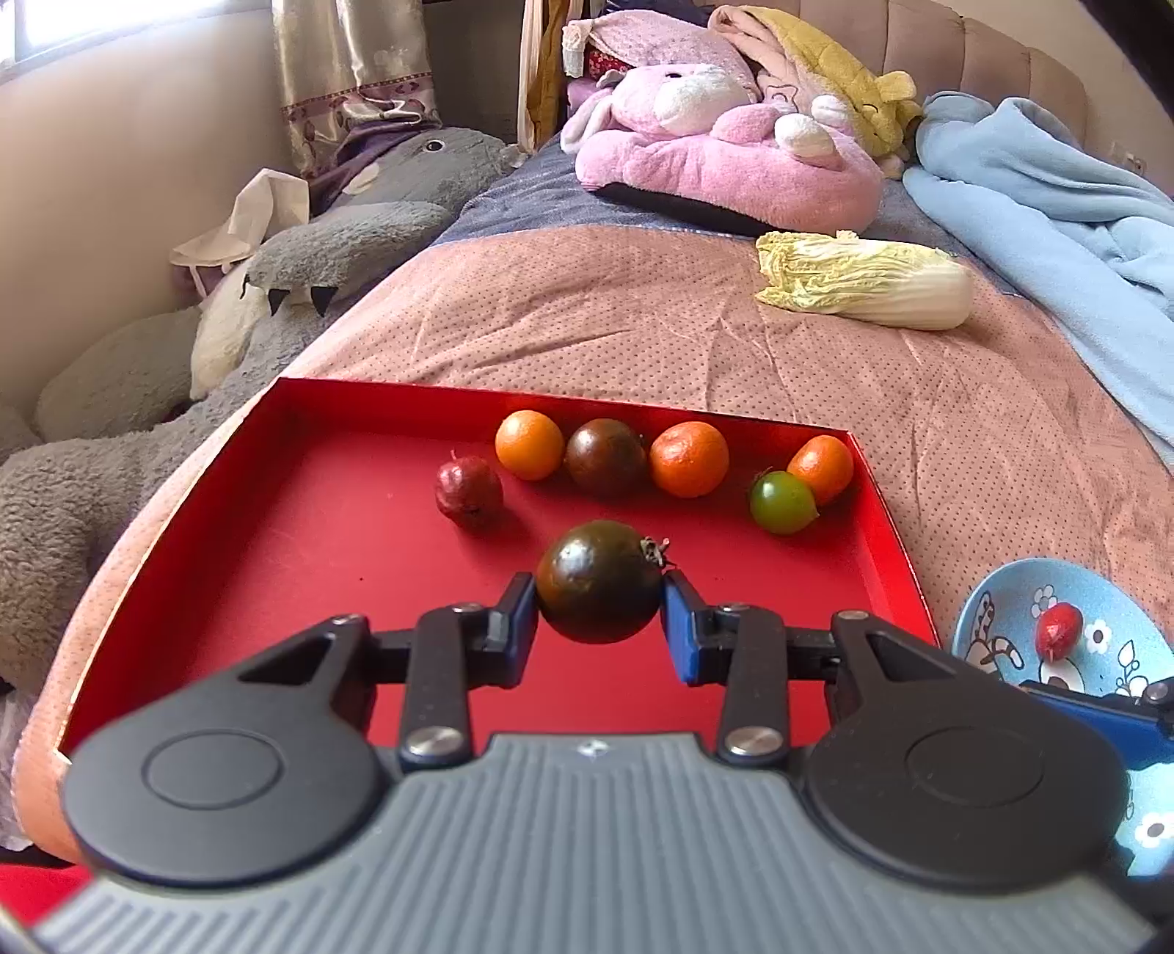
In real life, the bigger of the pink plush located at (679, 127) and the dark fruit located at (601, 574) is the pink plush.
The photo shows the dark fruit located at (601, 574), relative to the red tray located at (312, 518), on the right.
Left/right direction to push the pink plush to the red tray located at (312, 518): left.
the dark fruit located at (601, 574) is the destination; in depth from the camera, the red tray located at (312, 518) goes closer
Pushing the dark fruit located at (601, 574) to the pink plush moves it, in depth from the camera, farther
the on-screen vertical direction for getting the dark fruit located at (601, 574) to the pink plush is up
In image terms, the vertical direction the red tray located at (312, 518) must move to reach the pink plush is up.
